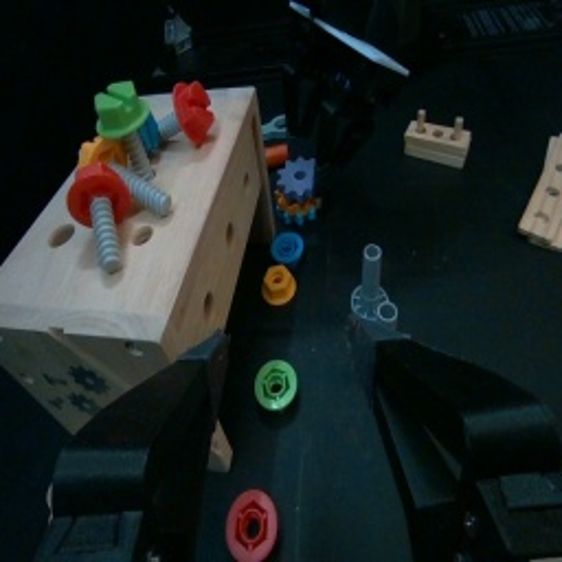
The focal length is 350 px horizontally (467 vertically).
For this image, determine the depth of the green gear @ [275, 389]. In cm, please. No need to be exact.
26 cm
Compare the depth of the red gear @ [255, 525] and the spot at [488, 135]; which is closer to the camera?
The red gear @ [255, 525]
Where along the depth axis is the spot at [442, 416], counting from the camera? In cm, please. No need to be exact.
7 cm
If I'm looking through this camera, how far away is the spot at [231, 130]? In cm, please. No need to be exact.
24 cm
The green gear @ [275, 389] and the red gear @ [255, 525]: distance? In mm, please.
72 mm
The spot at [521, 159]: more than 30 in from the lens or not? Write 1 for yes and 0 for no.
0
